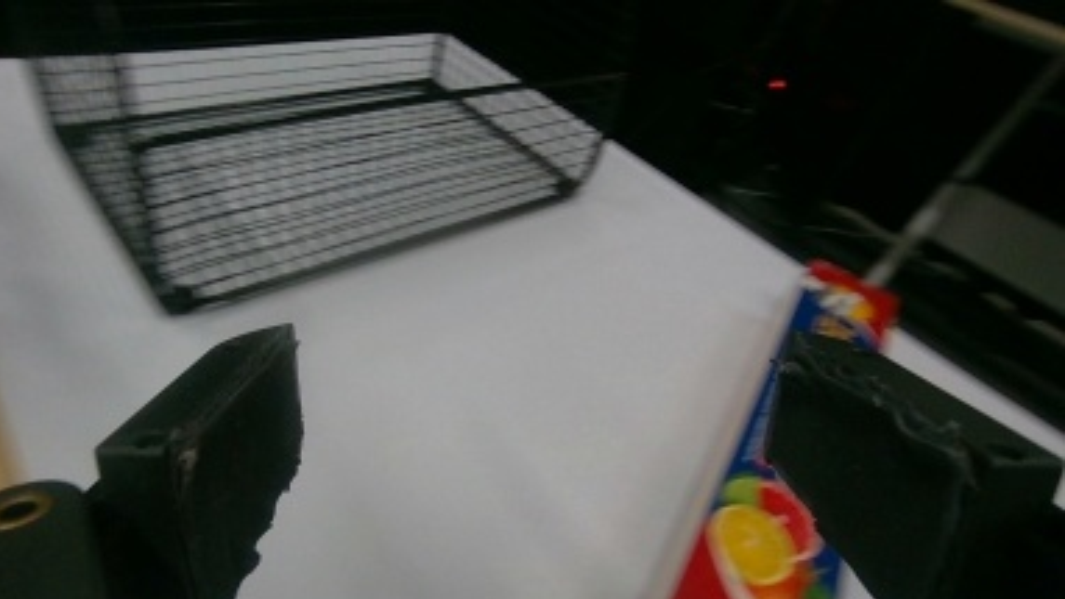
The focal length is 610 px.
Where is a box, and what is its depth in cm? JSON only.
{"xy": [756, 555], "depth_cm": 21.5}
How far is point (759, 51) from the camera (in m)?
1.647
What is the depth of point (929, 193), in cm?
158.5
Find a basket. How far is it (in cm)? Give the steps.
Location: (313, 154)
Edge pixels: (68, 156), (595, 156)
Apparent span = 595 - 68 = 527 px
Real span ≈ 39.3 cm
Depth = focal length × real span / apparent span = 610 × 39.3 / 527 = 45.5 cm
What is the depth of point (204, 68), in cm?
50.0
